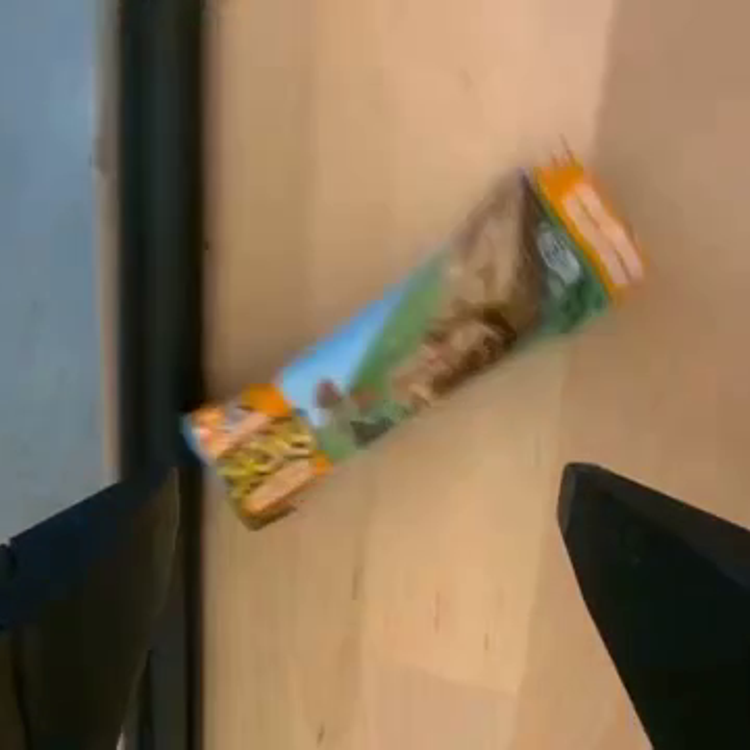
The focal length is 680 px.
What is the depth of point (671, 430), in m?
0.160
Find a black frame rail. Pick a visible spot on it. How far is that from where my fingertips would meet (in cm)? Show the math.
Where the fingertips would meet: at (352, 499), depth: about 11.0 cm
Black frame rail: at (161, 251), depth: about 18.6 cm
Forward = object depth - fingertip depth = 18.6 - 11.0 = 7.6 cm
Right of the fingertips: about -4.5 cm
Down from the fingertips: about -5.5 cm
Distance = sqrt(forward^2 + right^2 + down^2) = sqrt(7.6^2 + (-4.5)^2 + (-5.5)^2) = 10.4 cm
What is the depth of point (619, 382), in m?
0.162
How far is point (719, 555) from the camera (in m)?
0.072
